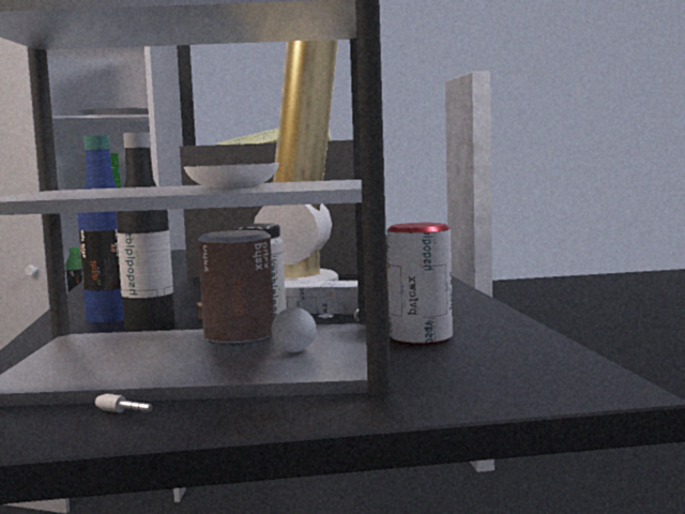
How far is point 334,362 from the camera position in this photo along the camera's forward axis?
0.709m

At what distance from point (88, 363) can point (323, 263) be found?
0.603 metres

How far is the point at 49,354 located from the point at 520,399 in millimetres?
459

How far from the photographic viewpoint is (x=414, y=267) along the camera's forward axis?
0.787m

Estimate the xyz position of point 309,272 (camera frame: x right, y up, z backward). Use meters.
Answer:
(-0.044, -0.021, -1.055)

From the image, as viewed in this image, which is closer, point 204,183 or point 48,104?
point 204,183

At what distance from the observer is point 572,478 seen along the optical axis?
7.434 feet

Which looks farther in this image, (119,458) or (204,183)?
(204,183)

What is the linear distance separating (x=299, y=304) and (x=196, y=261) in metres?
0.387

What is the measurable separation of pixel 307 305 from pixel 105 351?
27.9 cm

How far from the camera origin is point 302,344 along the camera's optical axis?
2.412 ft

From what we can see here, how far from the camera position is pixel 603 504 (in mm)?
2091

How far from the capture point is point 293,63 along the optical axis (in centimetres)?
101.3

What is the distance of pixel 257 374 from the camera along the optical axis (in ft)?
2.228

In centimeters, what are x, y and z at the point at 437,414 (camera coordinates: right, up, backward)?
(7.2, -12.0, -59.1)

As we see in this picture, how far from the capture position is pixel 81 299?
1.145 m

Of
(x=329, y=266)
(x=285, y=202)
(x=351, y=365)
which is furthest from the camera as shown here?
(x=329, y=266)
